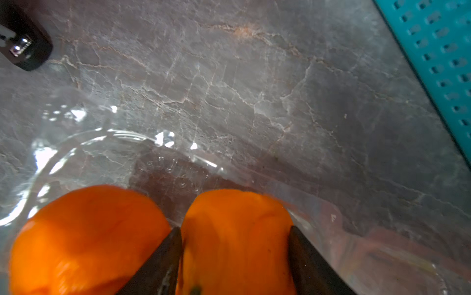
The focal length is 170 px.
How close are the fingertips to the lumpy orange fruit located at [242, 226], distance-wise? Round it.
2 centimeters
